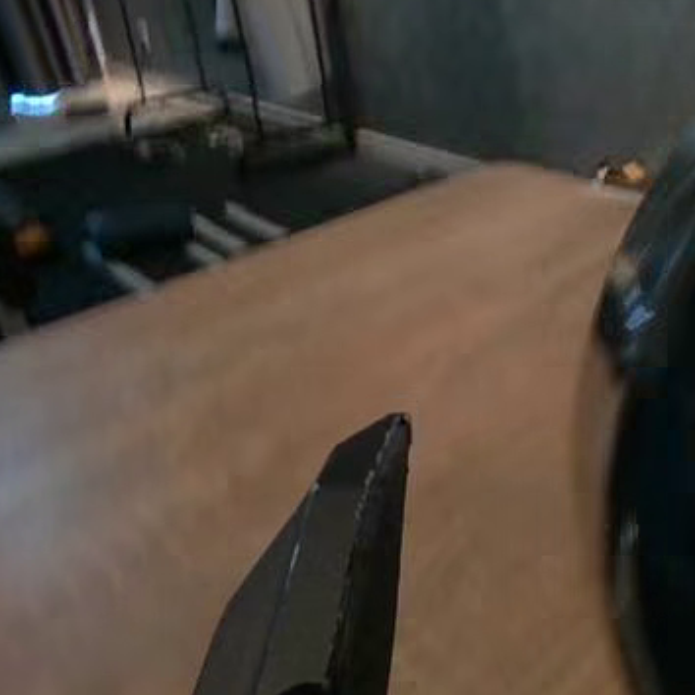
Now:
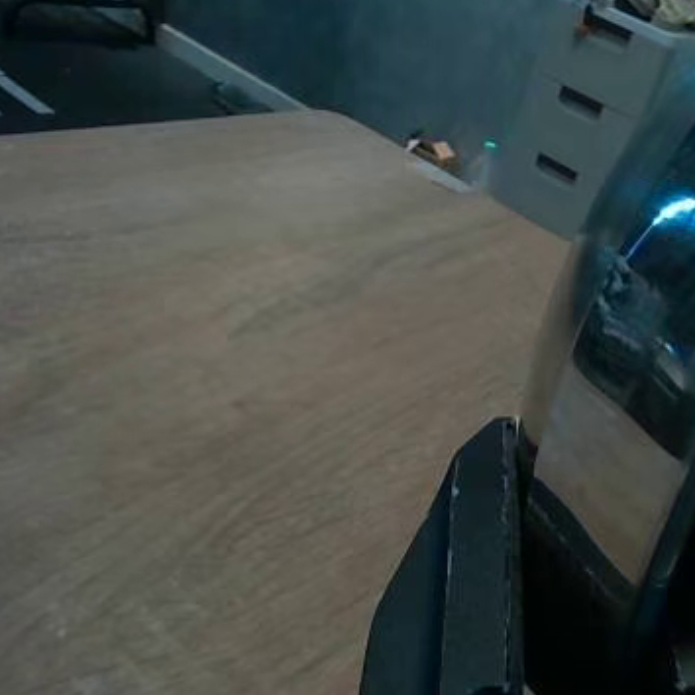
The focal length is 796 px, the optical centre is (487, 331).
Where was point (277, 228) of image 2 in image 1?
[466, 281]
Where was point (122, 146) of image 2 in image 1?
[324, 243]
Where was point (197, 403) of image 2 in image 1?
[413, 453]
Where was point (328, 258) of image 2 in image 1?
[516, 297]
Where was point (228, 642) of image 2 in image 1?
[467, 666]
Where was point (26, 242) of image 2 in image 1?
[258, 343]
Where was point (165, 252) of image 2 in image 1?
[371, 325]
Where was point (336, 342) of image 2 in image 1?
[533, 374]
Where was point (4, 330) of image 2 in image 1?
[249, 420]
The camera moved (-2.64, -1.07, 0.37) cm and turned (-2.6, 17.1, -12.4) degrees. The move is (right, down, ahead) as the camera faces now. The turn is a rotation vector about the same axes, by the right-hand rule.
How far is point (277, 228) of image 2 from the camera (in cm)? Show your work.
Match in image 1: (466, 281)
Lens distortion: small
With the camera's turn undone = (466, 281) rotated by (2.6, -17.1, 12.4) degrees = (237, 211)
Shift in x = 237 - 277 = -40 px
Pixels from centre = 237 - 487 = -250 px
Depth = (focal length * move right - pixels from centre * move ahead) / shift = (796 * (-2.64) - (-250) * 0.37) / (-40) = (-2101.44 - (-92.5)) / (-40) = -2008.94 / (-40) = 50.2 cm
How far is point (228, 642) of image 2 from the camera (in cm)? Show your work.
Match in image 1: (467, 666)
Lens distortion: small
With the camera's turn undone = (467, 666) rotated by (2.6, -17.1, 12.4) degrees = (151, 606)
Shift in x = 151 - 228 = -77 px
Pixels from centre = 151 - 487 = -336 px
Depth = (focal length * move right - pixels from centre * move ahead) / shift = (796 * (-2.64) - (-336) * 0.37) / (-77) = (-2101.44 - (-124.32)) / (-77) = -1977.12 / (-77) = 25.7 cm
